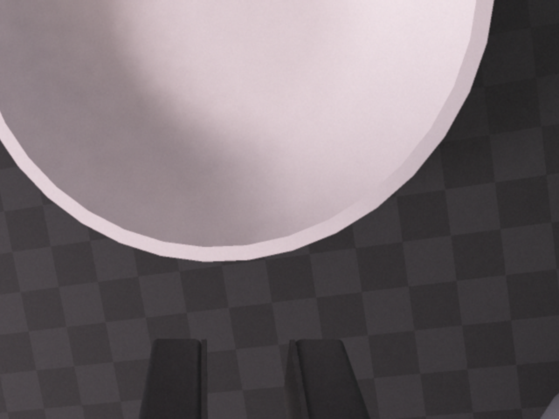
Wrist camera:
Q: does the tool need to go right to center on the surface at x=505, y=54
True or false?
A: true
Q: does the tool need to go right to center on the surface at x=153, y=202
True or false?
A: false
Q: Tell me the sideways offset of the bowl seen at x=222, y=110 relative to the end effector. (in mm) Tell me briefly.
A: 2 mm left.
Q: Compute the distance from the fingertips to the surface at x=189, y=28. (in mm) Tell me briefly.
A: About 80 mm.
